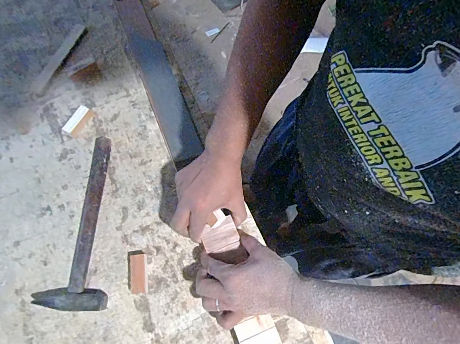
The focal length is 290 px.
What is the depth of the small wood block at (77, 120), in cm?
53.3
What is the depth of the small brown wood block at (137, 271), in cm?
44.9
